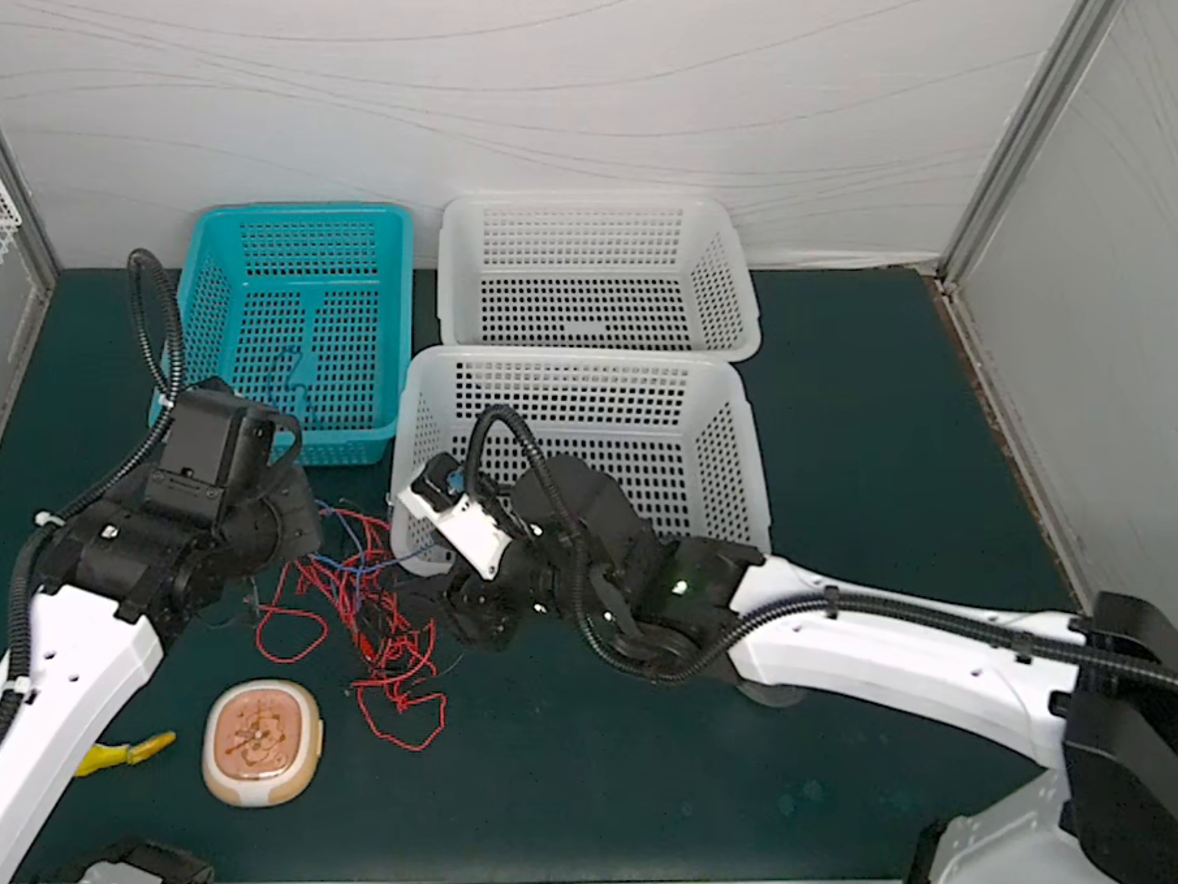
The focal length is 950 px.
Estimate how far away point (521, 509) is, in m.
0.616
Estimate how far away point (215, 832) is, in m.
0.821
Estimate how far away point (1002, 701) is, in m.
0.467
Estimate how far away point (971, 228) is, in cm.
120.8
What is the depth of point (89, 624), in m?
0.494
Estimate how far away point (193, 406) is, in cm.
58.2
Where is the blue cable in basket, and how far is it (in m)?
(320, 372), 1.134 m
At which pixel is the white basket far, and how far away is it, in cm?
(652, 275), 123.3 cm
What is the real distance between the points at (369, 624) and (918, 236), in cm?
85.5
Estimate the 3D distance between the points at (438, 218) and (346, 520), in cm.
45.3
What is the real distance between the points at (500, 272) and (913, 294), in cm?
54.3
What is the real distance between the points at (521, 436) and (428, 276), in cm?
55.9
